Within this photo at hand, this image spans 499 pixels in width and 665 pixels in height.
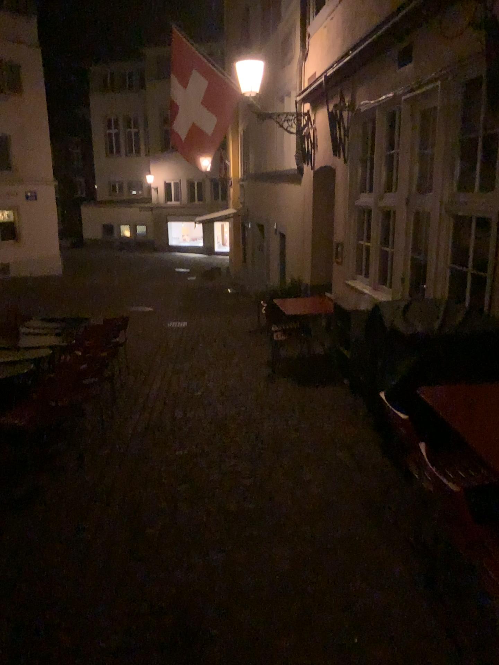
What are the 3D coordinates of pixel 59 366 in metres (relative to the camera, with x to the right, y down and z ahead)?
(-1.26, 0.27, 3.69)

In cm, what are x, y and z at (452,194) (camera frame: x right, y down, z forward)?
(172, -110, 466)

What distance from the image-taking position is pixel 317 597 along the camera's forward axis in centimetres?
238

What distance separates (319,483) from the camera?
11.5 ft

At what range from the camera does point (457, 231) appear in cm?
464

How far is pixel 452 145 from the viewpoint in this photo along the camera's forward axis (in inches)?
184

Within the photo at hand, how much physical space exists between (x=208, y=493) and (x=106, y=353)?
172 centimetres

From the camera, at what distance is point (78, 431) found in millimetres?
4445

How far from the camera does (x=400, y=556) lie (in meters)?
2.67

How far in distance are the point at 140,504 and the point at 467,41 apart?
409 centimetres

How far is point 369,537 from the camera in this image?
9.31 ft

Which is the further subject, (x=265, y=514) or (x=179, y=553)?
(x=265, y=514)

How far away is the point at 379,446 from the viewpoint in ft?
13.3

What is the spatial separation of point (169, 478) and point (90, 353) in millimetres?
1421

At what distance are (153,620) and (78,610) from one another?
352 millimetres

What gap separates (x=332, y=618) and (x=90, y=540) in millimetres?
1358

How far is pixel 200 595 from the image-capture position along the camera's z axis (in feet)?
7.98

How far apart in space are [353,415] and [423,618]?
2592 millimetres

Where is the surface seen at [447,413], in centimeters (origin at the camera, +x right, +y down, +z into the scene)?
(92, 41, 256)
